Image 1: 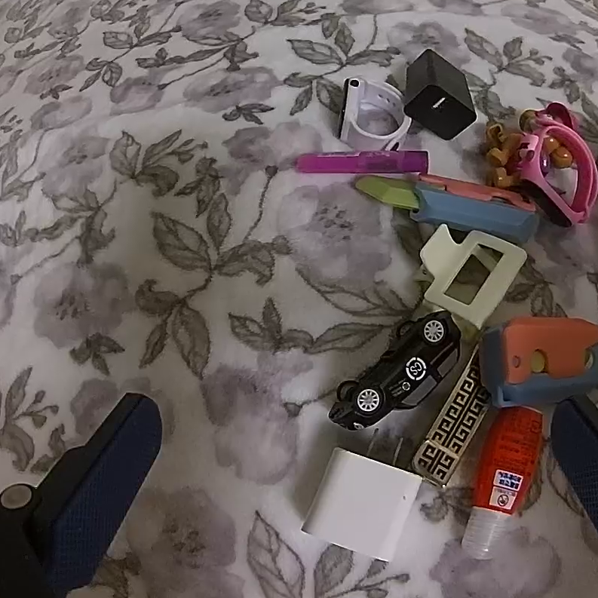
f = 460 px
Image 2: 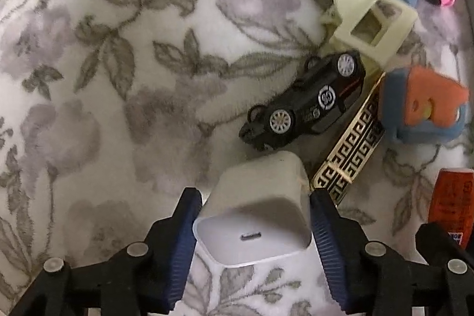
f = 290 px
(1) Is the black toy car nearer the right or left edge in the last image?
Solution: Right.
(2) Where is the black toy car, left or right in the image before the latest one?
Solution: Right.
